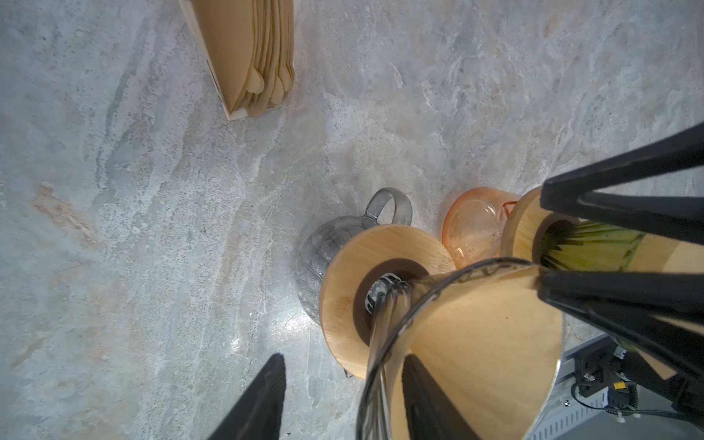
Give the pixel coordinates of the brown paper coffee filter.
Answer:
(476, 343)

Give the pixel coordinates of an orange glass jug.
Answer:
[472,224]

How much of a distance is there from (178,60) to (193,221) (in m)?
0.128

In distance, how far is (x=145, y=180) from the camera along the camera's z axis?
0.211 m

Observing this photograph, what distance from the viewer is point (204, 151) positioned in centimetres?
22.0

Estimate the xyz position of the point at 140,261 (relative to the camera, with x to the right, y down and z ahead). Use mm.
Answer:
(-180, 29, 216)

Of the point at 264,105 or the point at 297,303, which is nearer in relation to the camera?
the point at 264,105

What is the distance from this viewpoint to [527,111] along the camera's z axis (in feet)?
1.020

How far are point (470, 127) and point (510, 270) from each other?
245 millimetres

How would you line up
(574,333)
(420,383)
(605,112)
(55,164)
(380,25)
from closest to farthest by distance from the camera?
1. (420,383)
2. (55,164)
3. (380,25)
4. (605,112)
5. (574,333)

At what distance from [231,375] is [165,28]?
29.7 centimetres

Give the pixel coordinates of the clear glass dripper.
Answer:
(384, 343)

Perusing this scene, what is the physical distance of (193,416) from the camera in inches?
9.45

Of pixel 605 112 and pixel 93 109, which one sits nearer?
pixel 93 109

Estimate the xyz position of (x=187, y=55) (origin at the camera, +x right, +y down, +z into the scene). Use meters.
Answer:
(-0.135, -0.136, 0.210)

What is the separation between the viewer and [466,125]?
0.289 metres

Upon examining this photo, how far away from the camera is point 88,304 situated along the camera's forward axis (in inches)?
8.21

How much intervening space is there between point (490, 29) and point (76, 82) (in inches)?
15.86

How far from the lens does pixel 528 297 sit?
11.2 cm

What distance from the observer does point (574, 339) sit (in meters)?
0.378
